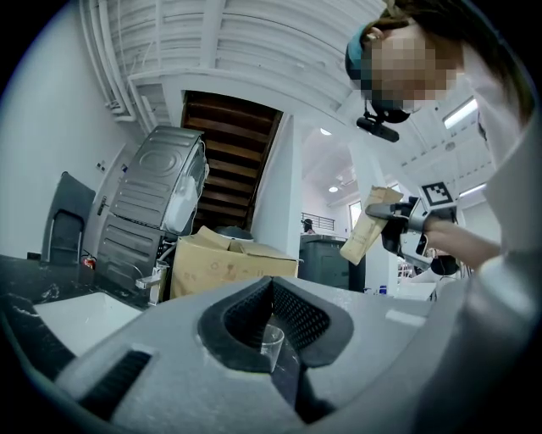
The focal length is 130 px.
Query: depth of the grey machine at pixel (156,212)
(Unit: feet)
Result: 2.1
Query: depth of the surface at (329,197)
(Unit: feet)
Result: 19.0
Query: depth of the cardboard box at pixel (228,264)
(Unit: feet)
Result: 1.5
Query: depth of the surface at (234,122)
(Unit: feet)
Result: 4.9
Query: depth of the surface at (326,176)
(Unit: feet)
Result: 16.0
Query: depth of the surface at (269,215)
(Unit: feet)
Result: 4.6
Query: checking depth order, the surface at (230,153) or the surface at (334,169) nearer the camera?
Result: surface at (230,153)
